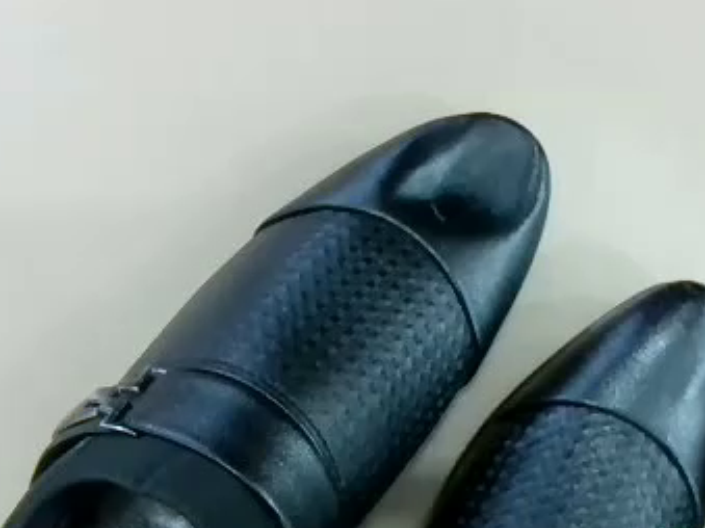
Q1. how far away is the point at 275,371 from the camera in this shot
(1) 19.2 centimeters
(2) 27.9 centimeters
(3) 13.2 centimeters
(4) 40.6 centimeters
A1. (1)

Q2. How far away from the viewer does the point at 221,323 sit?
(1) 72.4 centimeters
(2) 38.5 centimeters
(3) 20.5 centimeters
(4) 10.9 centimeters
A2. (3)

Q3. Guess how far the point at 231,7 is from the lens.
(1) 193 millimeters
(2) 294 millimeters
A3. (2)

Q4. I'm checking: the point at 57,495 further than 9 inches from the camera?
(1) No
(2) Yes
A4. (1)

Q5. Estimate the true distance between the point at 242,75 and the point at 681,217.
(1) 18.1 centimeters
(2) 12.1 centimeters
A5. (1)

